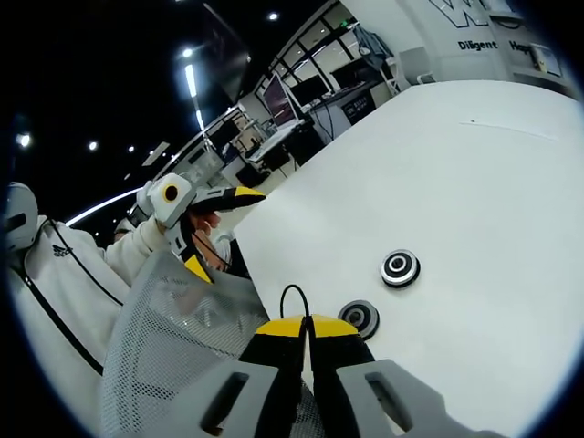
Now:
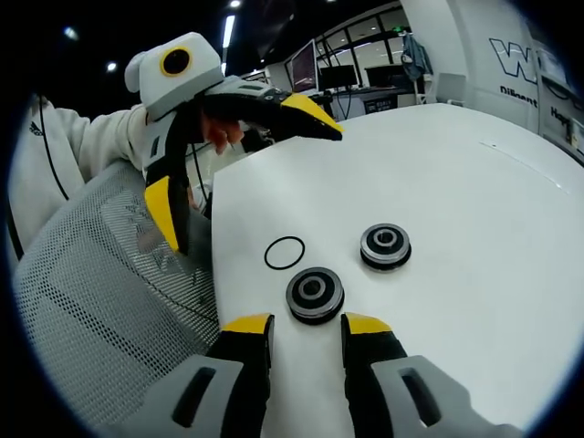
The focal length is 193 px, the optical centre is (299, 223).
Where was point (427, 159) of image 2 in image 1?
[417, 165]
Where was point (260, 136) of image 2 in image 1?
[256, 169]
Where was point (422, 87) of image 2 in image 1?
[388, 72]
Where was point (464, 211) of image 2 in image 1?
[458, 211]
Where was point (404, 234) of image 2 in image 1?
[411, 255]
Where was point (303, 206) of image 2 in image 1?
[326, 248]
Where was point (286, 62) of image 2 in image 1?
[255, 91]
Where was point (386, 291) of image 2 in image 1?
[408, 303]
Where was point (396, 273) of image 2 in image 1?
[413, 287]
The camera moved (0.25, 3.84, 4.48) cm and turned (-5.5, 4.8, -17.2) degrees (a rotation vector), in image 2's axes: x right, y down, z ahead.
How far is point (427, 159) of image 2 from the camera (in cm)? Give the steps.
In image 1: (417, 165)
Lens distortion: too large to triangulate
Depth ≈ 26.2 cm
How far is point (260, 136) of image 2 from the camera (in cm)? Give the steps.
In image 1: (256, 169)
Lens distortion: too large to triangulate
Depth ≈ 347.0 cm
